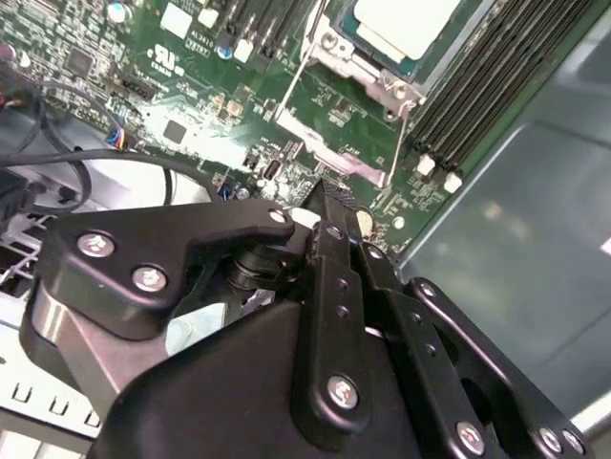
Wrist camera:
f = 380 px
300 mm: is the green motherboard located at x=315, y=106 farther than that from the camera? No.
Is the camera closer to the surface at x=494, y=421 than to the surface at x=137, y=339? No.
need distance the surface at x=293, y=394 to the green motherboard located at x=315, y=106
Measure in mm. 179
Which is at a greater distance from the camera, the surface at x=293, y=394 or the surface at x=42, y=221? surface at x=42, y=221
